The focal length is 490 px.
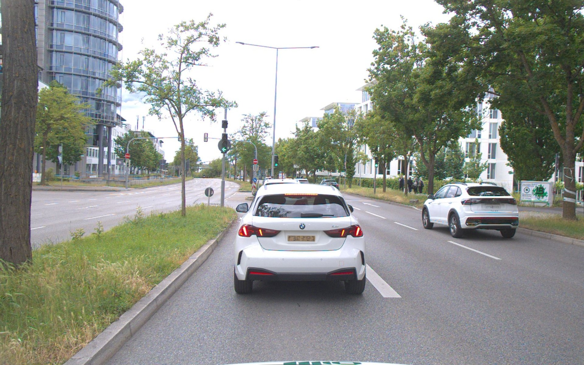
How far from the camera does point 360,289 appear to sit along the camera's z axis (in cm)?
640

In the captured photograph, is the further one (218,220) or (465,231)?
(218,220)

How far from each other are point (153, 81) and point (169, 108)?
1.99 metres

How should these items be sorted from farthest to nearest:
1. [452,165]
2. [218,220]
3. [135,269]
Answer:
[452,165], [218,220], [135,269]

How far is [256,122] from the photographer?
79.9 metres

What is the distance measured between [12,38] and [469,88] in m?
16.8

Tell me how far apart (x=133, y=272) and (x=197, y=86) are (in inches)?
379

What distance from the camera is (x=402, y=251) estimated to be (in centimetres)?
1110

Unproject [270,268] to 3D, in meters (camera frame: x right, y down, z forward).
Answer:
(-0.32, 1.06, 6.10)

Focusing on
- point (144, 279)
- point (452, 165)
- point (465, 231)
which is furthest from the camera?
point (452, 165)

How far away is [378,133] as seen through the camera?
127 feet

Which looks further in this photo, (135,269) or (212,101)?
(212,101)

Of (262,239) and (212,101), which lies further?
(212,101)

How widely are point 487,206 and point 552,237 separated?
2560 millimetres

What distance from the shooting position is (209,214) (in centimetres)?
1745

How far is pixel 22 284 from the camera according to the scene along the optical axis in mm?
4839

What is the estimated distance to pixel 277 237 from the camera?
6.19 metres

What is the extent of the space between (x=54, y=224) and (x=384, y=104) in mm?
21390

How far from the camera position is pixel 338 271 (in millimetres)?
6069

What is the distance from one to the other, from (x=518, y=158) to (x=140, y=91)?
27.1 m

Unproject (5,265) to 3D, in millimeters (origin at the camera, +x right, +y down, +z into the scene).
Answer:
(-3261, 917, 5491)

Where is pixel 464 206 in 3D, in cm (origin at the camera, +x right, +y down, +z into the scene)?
(459, 69, 1344)

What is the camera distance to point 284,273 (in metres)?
6.10
